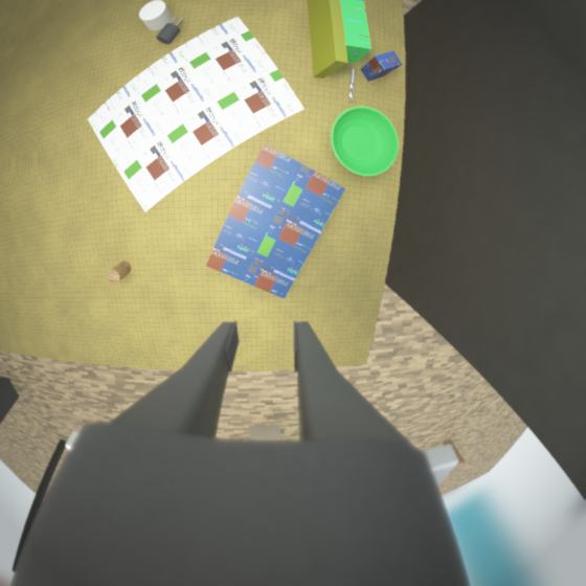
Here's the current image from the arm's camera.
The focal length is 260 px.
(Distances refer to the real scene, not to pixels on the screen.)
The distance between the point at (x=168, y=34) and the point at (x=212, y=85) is 12.4 cm.
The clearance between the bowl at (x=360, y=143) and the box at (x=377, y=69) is 6.0 cm.
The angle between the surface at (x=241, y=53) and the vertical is 90 deg.
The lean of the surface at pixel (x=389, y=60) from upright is 90 deg.
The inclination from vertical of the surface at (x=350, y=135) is 89 deg.
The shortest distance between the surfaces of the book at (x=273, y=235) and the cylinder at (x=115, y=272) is 14.3 cm.
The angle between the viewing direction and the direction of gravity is 25 deg.
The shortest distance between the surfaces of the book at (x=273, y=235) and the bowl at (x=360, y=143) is 2.9 cm.
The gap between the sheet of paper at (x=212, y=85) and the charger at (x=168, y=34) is 1.4 cm.
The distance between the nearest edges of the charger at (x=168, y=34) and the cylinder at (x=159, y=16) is 1.1 cm.
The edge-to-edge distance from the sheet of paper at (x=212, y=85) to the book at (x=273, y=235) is 2.3 cm.
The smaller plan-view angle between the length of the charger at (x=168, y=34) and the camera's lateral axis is 58 deg.
